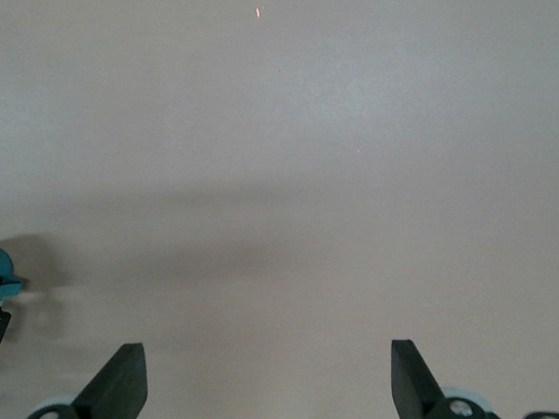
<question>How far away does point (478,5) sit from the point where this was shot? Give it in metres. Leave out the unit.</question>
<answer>0.543</answer>
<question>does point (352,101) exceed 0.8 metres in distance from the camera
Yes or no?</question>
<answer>No</answer>
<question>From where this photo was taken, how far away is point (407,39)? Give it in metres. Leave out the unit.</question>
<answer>0.553</answer>
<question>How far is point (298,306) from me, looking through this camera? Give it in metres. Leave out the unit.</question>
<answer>0.625</answer>
